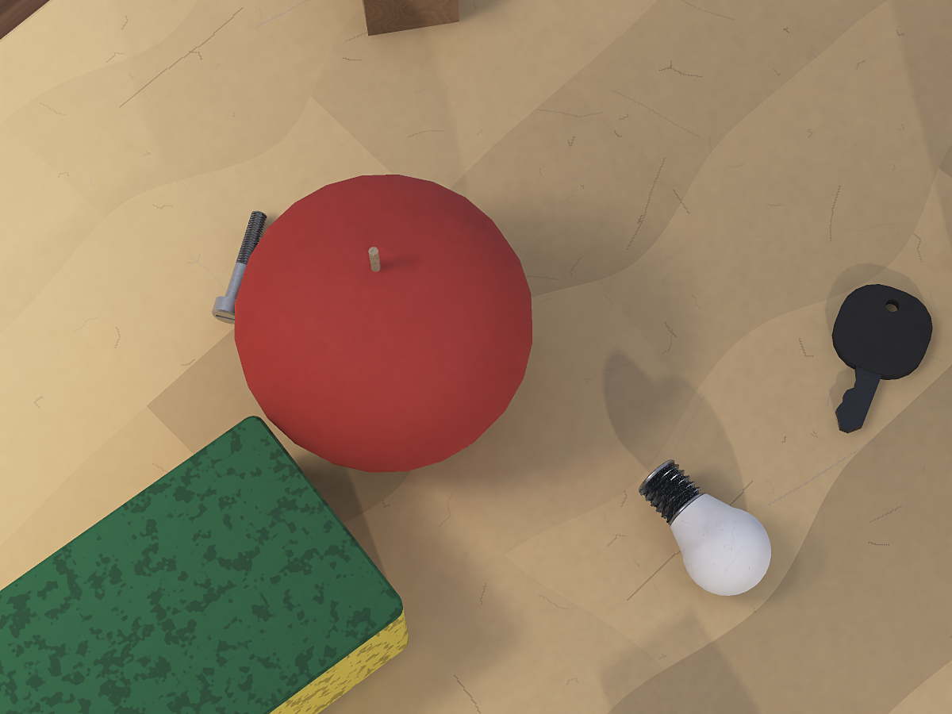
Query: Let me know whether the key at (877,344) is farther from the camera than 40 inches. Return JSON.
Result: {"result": false}
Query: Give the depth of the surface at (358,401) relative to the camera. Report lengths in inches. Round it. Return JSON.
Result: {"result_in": 22}
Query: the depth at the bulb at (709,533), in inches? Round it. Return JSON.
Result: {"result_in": 23}
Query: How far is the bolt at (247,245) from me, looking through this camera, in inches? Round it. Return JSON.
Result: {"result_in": 26}
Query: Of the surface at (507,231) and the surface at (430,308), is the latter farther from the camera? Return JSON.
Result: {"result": false}
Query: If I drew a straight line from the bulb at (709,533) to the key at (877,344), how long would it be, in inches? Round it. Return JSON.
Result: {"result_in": 3}
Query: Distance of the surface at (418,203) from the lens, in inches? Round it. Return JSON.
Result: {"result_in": 23}
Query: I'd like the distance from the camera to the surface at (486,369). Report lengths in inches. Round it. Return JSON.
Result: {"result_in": 23}
